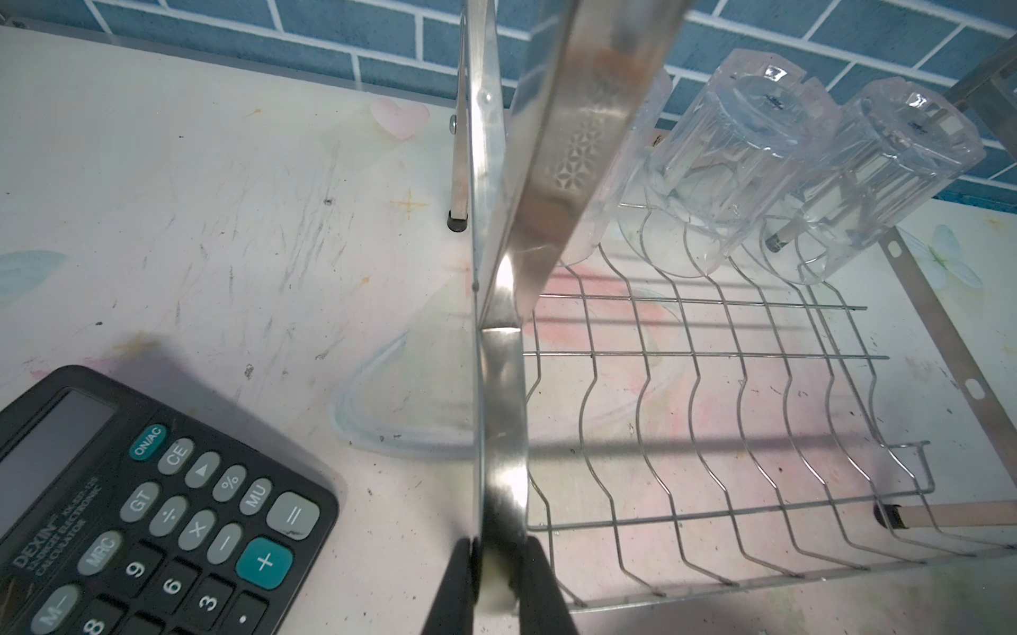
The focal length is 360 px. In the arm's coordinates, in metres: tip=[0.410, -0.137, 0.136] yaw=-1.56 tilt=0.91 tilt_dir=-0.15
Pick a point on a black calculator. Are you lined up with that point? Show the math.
Black calculator: pixel (138, 511)
Spot straight below the gripper: (492, 554)
Gap right in the image ≈ -0.148 m
Gap up in the image ≈ 0.013 m
Image right, in the arm's axes = (cos(yaw), sin(yaw)) = (cos(-1.56), sin(-1.56)) = (0.011, -1.000)
Image up, in the arm's axes = (-sin(yaw), cos(yaw)) = (1.000, 0.011)
Move = gap right × image right + gap up × image up = -0.148 × (0.011, -1.000) + 0.013 × (1.000, 0.011) = (0.011, 0.148) m
New position = tip + move = (0.410, -0.137) + (0.011, 0.148) = (0.421, 0.011) m
Length of the move = √(0.011² + 0.148²) = 0.148 m
Lined up (within 0.02 m)? 0.148 ≥ 0.02, so no
